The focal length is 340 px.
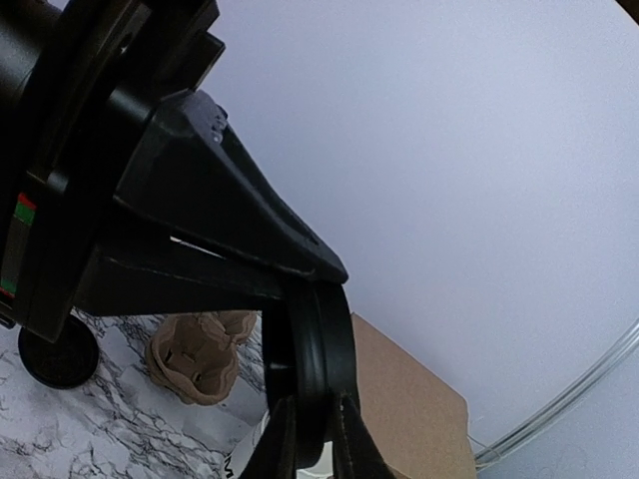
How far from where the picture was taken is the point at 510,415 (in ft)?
1.986

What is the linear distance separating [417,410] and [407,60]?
1.928 feet

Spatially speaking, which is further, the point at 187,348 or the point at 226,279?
the point at 187,348

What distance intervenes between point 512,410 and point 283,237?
786mm

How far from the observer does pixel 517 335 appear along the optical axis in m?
0.576

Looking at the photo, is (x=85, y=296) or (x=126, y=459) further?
(x=126, y=459)

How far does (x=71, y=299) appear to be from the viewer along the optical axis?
0.066 metres

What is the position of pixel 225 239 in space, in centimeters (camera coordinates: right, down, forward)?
(-1.9, 0.1, 7.5)

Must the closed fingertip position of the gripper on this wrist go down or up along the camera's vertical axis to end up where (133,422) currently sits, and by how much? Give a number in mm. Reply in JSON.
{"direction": "down", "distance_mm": 143}

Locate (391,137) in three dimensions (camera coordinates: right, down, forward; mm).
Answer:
(143, -176, 582)

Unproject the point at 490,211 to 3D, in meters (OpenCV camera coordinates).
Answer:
(0.319, -0.046, 0.556)

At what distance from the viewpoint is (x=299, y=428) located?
0.290 ft

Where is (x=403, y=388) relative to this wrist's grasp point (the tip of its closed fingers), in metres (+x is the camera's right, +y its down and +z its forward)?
(0.142, 0.182, 0.390)

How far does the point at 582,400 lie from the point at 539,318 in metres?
0.237

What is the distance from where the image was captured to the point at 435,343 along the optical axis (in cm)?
62.5

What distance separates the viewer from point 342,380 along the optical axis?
0.093 m

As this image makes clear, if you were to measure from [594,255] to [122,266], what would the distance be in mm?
734

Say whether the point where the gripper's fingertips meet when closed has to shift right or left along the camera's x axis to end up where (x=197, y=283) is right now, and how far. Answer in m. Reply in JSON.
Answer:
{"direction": "left", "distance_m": 0.029}

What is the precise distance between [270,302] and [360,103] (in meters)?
0.561

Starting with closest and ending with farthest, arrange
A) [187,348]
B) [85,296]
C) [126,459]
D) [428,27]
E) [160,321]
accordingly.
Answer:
[85,296], [126,459], [187,348], [160,321], [428,27]

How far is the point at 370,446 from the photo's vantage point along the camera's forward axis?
2.61 inches

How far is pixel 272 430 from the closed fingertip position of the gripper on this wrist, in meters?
0.024

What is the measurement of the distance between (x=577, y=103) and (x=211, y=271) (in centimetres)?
69.0

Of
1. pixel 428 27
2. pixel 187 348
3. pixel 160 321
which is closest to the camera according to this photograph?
pixel 187 348

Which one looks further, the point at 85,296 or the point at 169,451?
the point at 169,451

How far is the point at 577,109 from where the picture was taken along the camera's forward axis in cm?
47.1

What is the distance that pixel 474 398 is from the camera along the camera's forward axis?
62.2 centimetres
